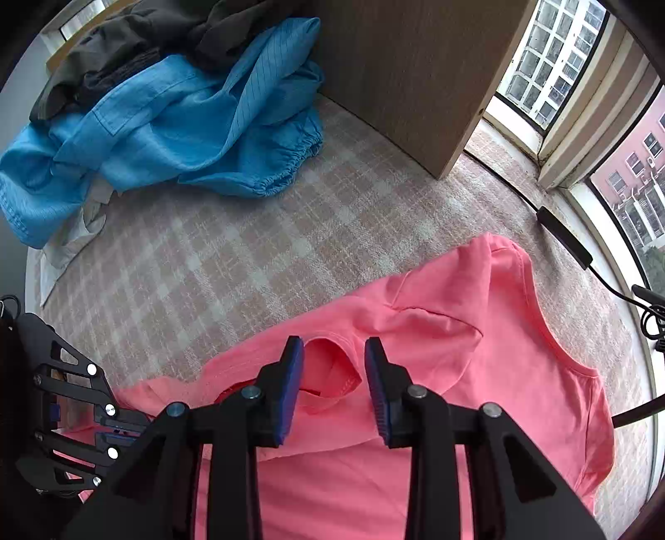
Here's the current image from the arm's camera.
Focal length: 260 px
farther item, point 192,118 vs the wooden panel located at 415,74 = point 192,118
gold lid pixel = not found
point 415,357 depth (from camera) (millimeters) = 147
